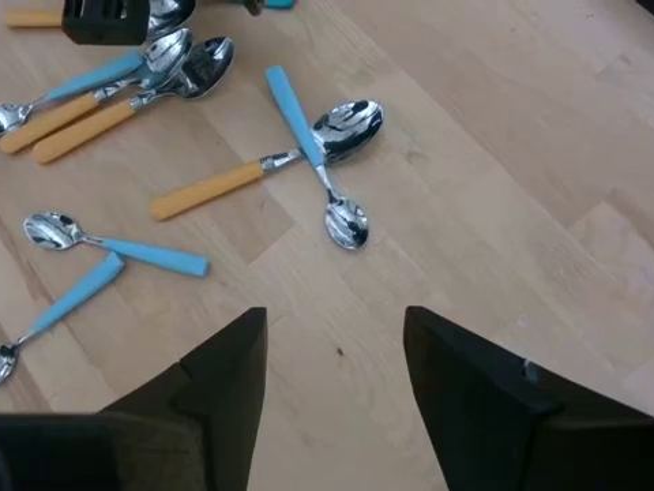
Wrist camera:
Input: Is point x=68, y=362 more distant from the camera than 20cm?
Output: Yes
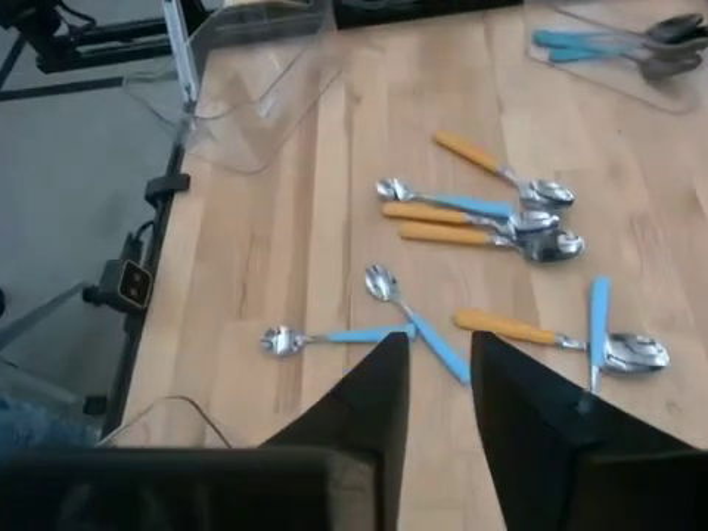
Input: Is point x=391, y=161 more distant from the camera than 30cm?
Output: Yes
